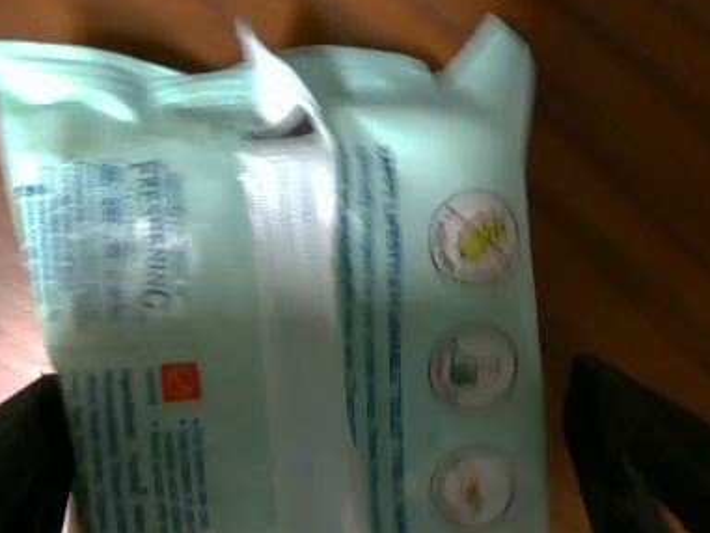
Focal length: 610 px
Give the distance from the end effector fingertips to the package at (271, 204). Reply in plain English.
Measured from the fingertips, the package at (271, 204) is 36 millimetres away.

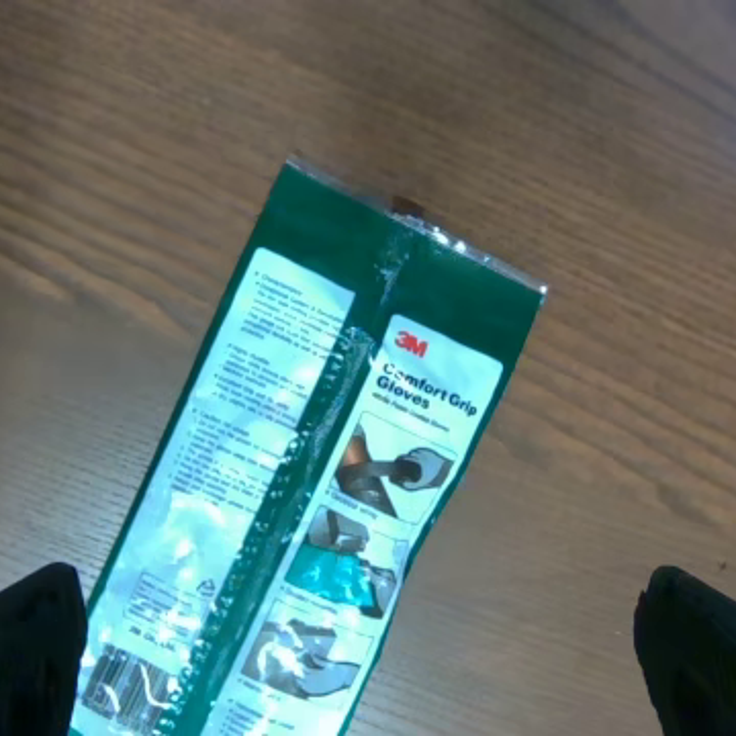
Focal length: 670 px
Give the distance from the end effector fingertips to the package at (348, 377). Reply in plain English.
Measured from the fingertips, the package at (348, 377) is 213 millimetres away.

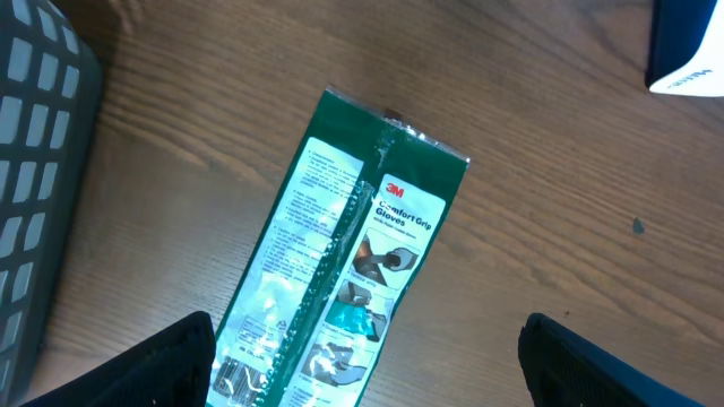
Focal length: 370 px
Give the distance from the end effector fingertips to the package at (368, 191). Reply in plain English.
Measured from the fingertips, the package at (368, 191) is 215 millimetres away.

